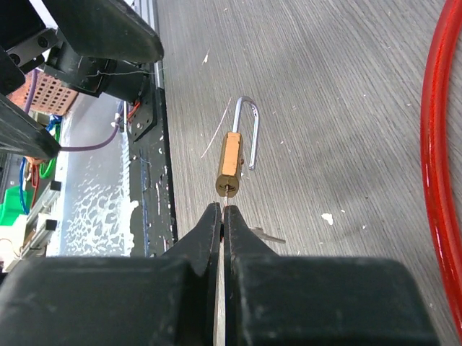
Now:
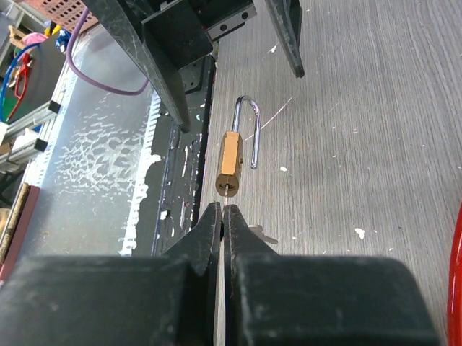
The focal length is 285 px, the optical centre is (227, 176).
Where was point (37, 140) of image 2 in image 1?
[47, 220]
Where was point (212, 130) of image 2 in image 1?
[173, 158]
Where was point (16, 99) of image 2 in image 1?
[33, 189]
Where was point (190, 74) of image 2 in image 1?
[144, 112]
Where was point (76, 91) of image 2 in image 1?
[70, 164]
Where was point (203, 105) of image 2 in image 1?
[161, 137]
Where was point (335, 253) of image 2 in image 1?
[309, 250]
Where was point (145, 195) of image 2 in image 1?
[133, 245]
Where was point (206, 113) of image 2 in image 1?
[166, 144]
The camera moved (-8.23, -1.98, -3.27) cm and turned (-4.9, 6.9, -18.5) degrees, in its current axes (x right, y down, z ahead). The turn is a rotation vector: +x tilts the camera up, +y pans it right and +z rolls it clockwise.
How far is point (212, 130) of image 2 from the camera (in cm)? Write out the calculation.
Match in image 1: (173, 158)
Lens distortion: small
With the camera's turn undone = (173, 158) rotated by (4.9, -6.9, 18.5) degrees = (149, 110)
Shift in x = 149 - 212 = -63 px
Pixels from centre = 149 - 227 = -78 px
Depth = (focal length · move right - pixels from centre · move ahead) / shift = (285 · (-8.23) - (-78) · (-3.27)) / (-63) = (-2345.55 - 255.06) / (-63) = -2600.61 / (-63) = 41.3 cm
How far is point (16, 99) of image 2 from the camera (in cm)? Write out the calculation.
Match in image 1: (33, 189)
Lens distortion: small
With the camera's turn undone = (33, 189) rotated by (4.9, -6.9, 18.5) degrees = (-13, 90)
Shift in x = -13 - 16 = -29 px
Pixels from centre = -13 - 227 = -240 px
Depth = (focal length · move right - pixels from centre · move ahead) / shift = (285 · (-8.23) - (-240) · (-3.27)) / (-29) = (-2345.55 - 784.8) / (-29) = -3130.35 / (-29) = 107.9 cm
